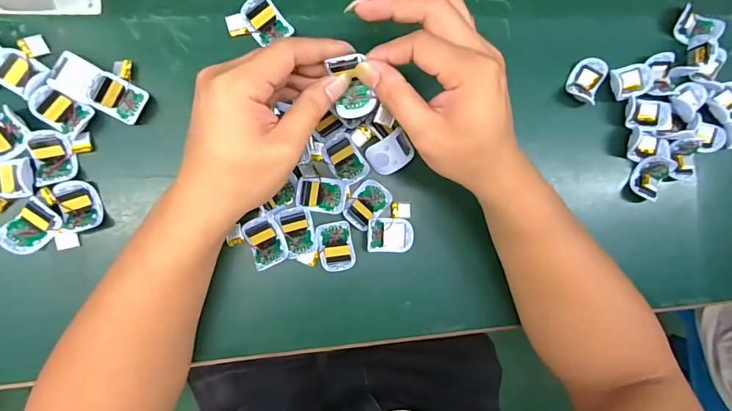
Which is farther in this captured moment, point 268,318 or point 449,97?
point 268,318

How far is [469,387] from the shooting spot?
51.7cm

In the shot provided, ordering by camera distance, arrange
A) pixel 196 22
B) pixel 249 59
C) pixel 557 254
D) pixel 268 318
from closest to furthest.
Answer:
1. pixel 249 59
2. pixel 557 254
3. pixel 196 22
4. pixel 268 318

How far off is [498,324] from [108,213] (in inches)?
13.91

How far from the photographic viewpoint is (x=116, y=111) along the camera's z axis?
1.134ft

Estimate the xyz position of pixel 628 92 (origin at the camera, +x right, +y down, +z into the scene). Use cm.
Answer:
(25.6, -11.0, 40.8)

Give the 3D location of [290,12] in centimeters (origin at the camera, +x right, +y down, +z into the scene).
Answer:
(-6.6, -16.9, 36.5)

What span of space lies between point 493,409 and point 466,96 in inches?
17.46

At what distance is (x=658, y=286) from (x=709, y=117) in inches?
7.08

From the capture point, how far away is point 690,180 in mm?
417

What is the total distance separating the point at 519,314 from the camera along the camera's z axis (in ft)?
1.243

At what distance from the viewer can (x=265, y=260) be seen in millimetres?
350

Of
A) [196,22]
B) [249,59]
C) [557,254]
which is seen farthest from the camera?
[196,22]

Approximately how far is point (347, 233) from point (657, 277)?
1.029 ft

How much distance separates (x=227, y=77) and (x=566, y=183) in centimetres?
32.7

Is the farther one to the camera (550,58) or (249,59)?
(550,58)

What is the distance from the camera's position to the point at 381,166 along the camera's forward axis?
0.369 meters

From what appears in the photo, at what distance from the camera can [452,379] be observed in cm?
51.5

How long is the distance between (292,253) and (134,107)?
0.175 metres

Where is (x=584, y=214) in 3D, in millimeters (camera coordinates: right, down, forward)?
(213, 9, 407)

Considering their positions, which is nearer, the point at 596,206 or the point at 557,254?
the point at 557,254

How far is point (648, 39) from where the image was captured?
417mm

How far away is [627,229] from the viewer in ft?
1.371
